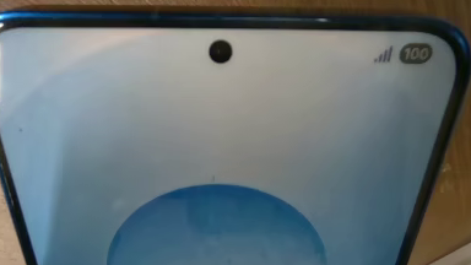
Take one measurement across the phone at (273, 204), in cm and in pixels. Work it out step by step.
Actual size ~ 7.7 cm
Edges: (9, 204), (425, 204)
Apparent size = 425 - 9 = 416 px
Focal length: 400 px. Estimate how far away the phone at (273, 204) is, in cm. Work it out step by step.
Distance = focal length * actual size / apparent size = 400 * 7.7 / 416 = 7.4 cm
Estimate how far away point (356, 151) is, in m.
0.068
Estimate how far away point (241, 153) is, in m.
0.069
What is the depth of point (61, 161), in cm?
6.9
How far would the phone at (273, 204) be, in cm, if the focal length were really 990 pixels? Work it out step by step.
Distance = focal length * actual size / apparent size = 990 * 7.7 / 416 = 18.3 cm
